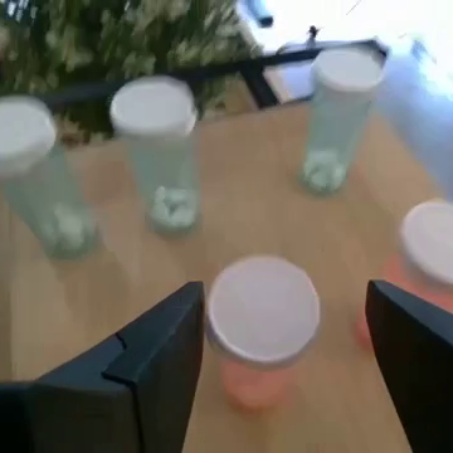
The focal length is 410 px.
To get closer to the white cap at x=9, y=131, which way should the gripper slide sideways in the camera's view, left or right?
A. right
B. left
B

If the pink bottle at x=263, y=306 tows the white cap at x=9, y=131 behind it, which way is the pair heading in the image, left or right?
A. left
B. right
B

